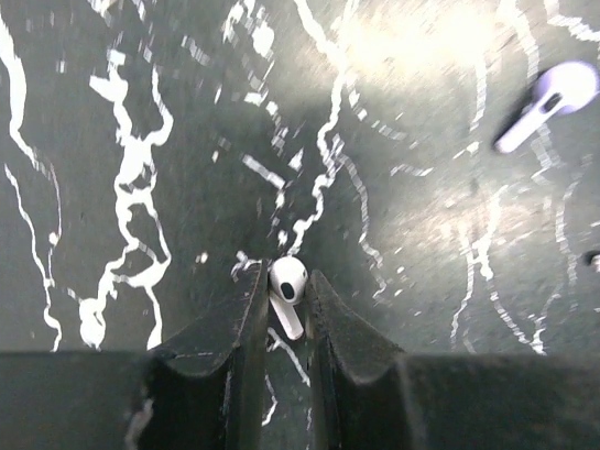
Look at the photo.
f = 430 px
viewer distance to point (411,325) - 16.8 cm.
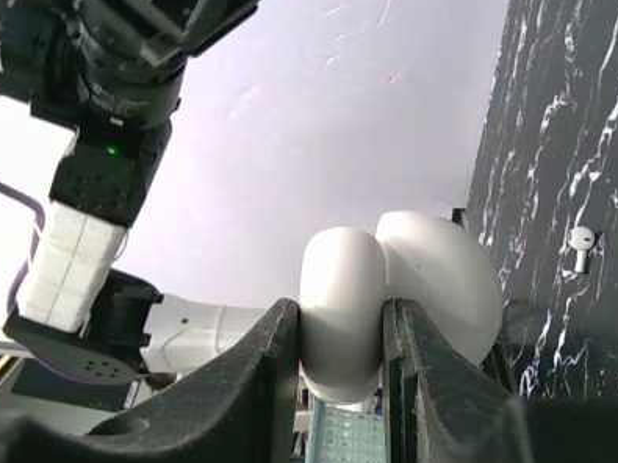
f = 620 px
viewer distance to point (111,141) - 39.7 cm.
